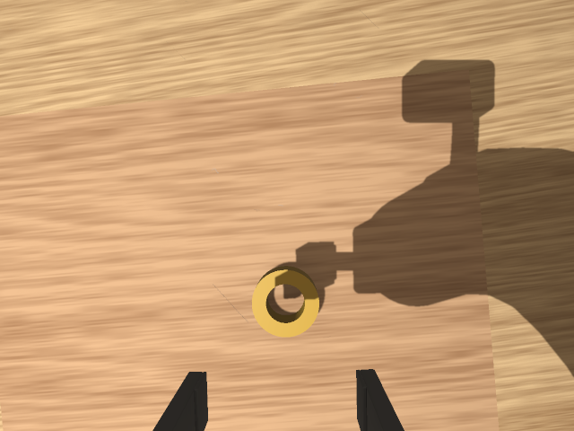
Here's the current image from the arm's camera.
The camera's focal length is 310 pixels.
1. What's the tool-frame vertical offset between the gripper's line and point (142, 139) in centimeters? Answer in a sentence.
Point (142, 139) is 14.6 cm up.
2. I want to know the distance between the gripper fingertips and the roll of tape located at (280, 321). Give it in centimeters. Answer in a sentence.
I estimate 11.3 cm.
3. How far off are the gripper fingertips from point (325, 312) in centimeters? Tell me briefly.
13.3 cm away.
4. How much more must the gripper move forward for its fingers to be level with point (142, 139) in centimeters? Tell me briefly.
13.3 cm.
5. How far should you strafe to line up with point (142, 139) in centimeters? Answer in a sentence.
My estimate is 12.8 cm left.
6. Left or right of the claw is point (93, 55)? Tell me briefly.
Going by the photo, left.
